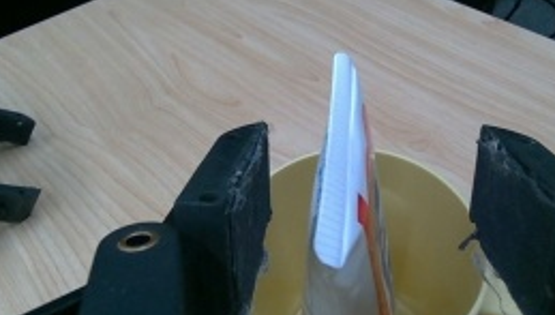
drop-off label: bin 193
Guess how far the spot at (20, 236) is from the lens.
around 30.5 centimeters
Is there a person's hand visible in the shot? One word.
No
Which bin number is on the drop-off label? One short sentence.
The drop-off label says bin 193.
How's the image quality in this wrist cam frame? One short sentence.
It's low resolution and a bit soft, but the main objects are still clear.
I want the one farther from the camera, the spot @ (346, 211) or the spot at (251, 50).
the spot at (251, 50)
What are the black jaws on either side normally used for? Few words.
Gripping and holding objects
